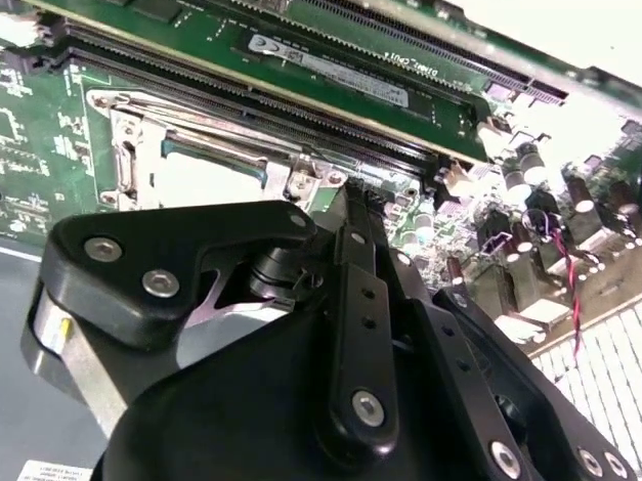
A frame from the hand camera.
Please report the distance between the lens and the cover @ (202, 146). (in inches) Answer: 6.2
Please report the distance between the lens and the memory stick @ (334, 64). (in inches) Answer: 4.6
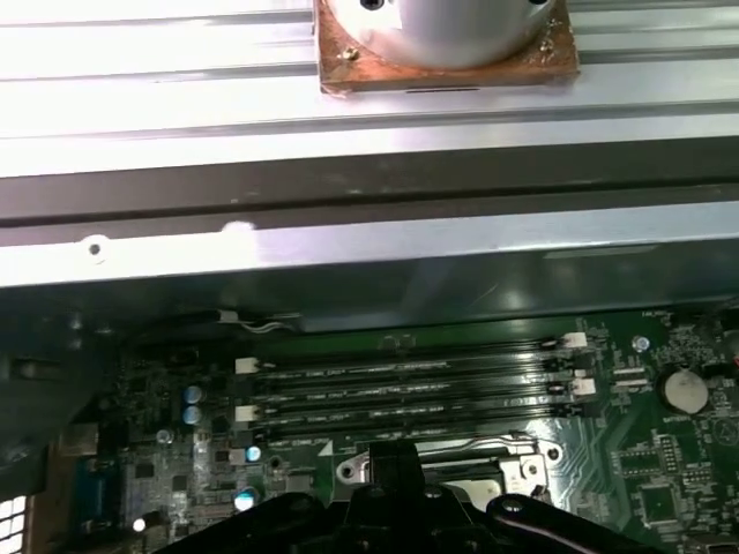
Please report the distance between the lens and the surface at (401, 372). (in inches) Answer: 8.4
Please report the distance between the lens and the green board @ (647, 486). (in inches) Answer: 8.1
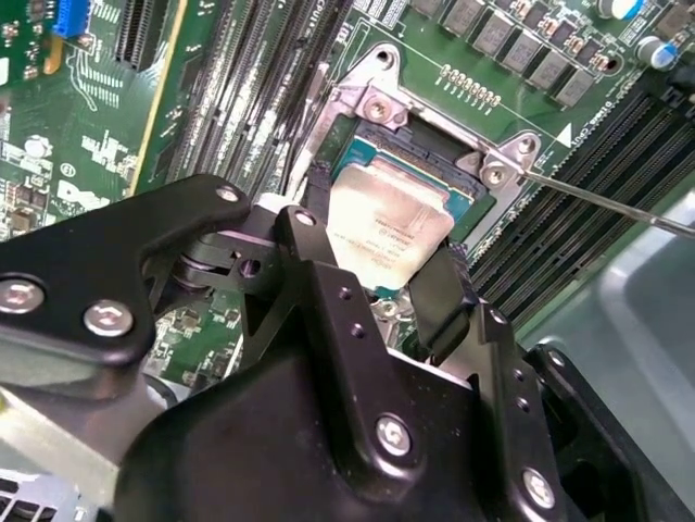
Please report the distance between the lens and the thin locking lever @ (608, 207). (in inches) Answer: 4.5
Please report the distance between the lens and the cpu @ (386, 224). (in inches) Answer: 5.7
